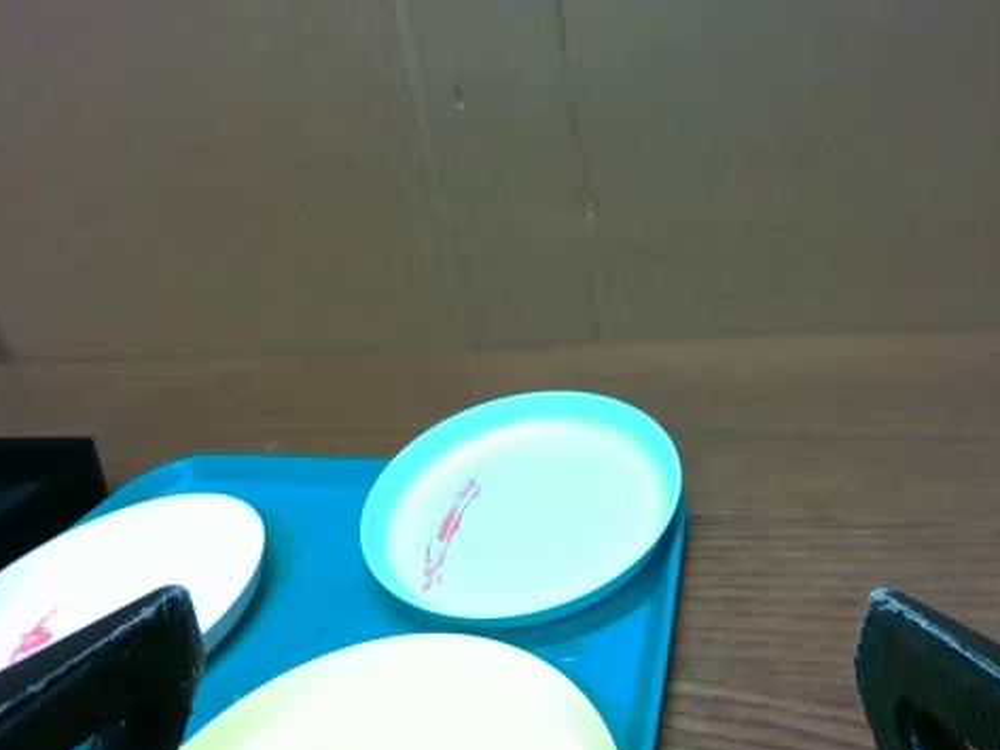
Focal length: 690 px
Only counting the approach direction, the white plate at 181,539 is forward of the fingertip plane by 28.5cm.
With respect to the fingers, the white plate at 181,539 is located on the left.
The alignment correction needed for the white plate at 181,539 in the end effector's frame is 22.4cm left and 20.6cm down.
